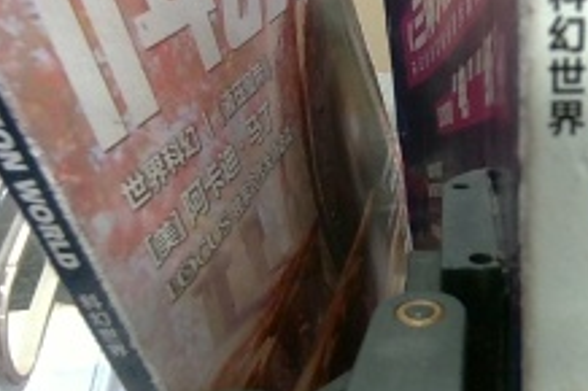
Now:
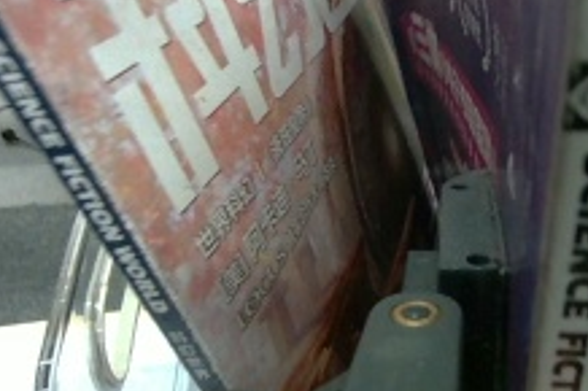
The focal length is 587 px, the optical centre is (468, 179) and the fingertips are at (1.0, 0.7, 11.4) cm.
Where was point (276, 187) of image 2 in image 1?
[224, 146]
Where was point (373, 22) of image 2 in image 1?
[341, 2]
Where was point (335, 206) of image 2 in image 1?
[289, 181]
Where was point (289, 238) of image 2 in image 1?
[236, 206]
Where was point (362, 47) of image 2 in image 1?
[327, 22]
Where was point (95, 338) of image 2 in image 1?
out of view
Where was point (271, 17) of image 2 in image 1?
out of view
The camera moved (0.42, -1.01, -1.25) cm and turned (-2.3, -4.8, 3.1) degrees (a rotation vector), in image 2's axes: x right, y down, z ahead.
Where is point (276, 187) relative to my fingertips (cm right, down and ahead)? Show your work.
In image 1: (224, 146)
Lens distortion: small
Without the rotation = (224, 146) rotated by (2.3, 4.8, -3.1) degrees = (277, 135)
Parallax in y = 135 - 187 = -52 px
Pixels from centre = 135 - 179 = -44 px
Depth = (focal length * move down - pixels from centre * move ahead) / parallax = (587 * (-1.01) - (-44) * (-1.25)) / (-52) = (-592.87 - 55) / (-52) = -647.87 / (-52) = 12.5 cm
Right of the camera = (x - centre x) * depth / focal length = (276 - 468) * 12.5 / 587 = -4.1 cm
Down from the camera = (y - centre y) * depth / focal length = (187 - 179) * 12.5 / 587 = 0.2 cm
From the fingertips = (right, down, depth) - fingertips = (-4.1, 0.2, 12.5) - (1.0, 0.7, 11.4) = (-5.1, -0.5, 1.1) cm
Between the fingers? no
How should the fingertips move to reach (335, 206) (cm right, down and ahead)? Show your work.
In image 1: (289, 181)
Lens distortion: small
Without the rotation = (289, 181) rotated by (2.3, 4.8, -3.1) degrees = (341, 166)
Parallax in y = 166 - 206 = -40 px
Pixels from centre = 166 - 179 = -13 px
Depth = (focal length * move down - pixels from centre * move ahead) / parallax = (587 * (-1.01) - (-13) * (-1.25)) / (-40) = (-592.87 - 16.25) / (-40) = -609.12 / (-40) = 15.2 cm
Right of the camera = (x - centre x) * depth / focal length = (335 - 468) * 15.2 / 587 = -3.4 cm
Down from the camera = (y - centre y) * depth / focal length = (206 - 179) * 15.2 / 587 = 0.7 cm
From the fingertips = (right, down, depth) - fingertips = (-3.4, 0.7, 15.2) - (1.0, 0.7, 11.4) = (-4.4, 0.0, 3.8) cm
Between the fingers? no
